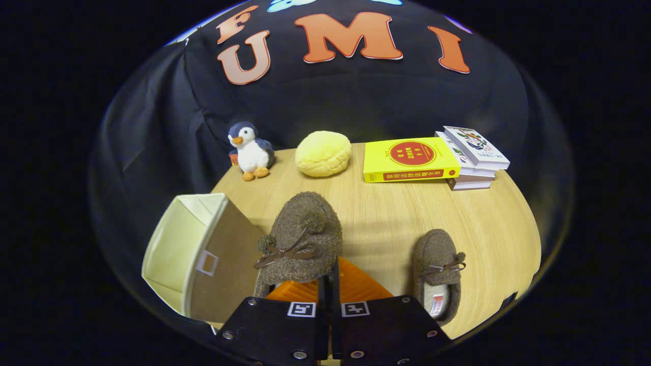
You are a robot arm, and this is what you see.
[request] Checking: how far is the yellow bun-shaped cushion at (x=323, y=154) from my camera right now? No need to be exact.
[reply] 17 inches.
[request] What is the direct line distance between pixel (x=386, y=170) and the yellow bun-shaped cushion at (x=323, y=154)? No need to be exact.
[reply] 7 inches.
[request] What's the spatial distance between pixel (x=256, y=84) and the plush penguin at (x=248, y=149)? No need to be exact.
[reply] 15 inches.
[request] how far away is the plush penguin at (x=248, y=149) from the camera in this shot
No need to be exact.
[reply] 20 inches.
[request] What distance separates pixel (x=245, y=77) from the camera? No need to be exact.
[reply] 20 inches.
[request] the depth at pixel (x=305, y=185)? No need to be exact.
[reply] 19 inches.
